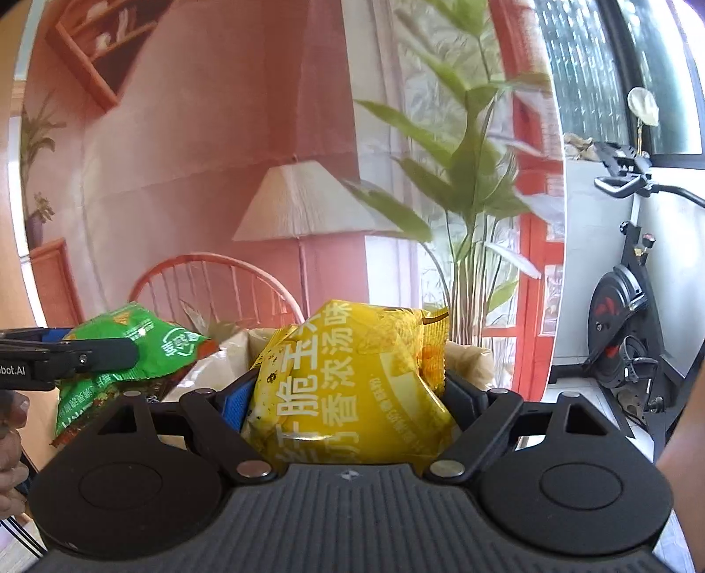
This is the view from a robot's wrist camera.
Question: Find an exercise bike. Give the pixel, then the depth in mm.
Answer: x=625, y=300, 870 mm

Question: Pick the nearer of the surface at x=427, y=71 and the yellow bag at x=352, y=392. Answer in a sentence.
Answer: Pretty sure it's the yellow bag at x=352, y=392.

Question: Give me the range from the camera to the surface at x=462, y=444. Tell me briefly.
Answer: 64 mm or so.

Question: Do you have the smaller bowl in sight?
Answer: No

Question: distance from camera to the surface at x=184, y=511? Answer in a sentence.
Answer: It's roughly 40 mm from the lens.

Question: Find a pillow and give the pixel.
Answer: I don't see a pillow.

